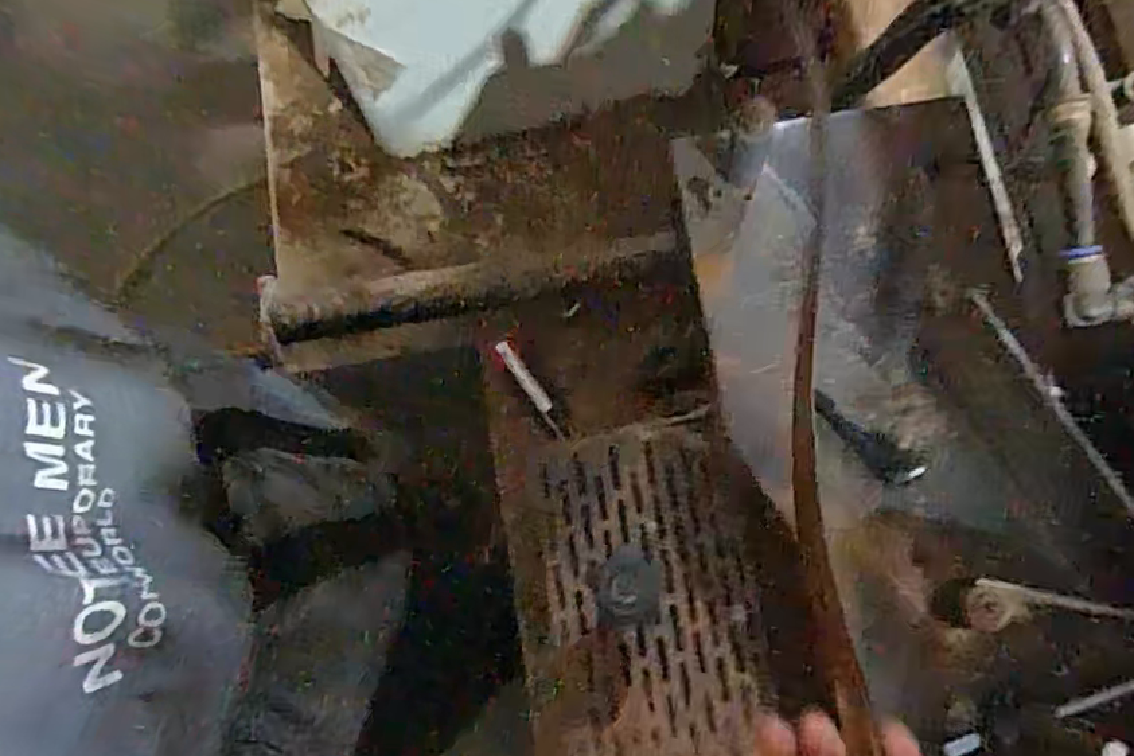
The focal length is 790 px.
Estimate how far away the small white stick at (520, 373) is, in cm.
77.0
